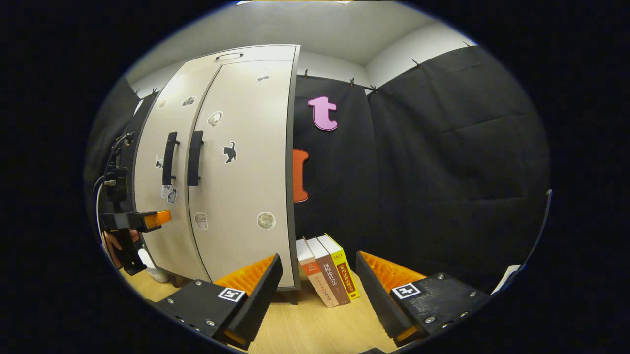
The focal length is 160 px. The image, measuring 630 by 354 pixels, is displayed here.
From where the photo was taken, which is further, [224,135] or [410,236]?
[410,236]

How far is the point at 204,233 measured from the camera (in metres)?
0.290

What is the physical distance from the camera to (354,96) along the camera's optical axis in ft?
3.720

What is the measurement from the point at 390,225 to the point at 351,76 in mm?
1635

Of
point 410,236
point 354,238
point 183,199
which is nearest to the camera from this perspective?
point 183,199

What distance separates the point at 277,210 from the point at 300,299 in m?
0.389

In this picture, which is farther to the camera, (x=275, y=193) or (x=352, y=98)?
(x=352, y=98)

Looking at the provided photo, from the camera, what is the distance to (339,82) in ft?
3.677

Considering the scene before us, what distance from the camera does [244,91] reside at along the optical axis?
33.5 centimetres

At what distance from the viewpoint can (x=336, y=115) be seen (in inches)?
42.71

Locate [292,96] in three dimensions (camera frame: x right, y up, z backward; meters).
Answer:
(-0.066, 0.268, -0.374)

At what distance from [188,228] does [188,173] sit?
0.166 metres

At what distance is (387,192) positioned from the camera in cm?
102.2

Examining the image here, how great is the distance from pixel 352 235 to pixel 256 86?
3.523 feet

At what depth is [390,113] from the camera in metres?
1.002

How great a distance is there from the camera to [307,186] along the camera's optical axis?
97.3 centimetres

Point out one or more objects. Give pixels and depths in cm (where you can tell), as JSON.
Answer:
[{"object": "shoe cabinet", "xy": [236, 162], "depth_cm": 32.5}, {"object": "wooden floor", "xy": [305, 329]}]

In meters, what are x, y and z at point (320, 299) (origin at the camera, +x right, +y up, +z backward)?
(0.015, -0.457, -0.389)
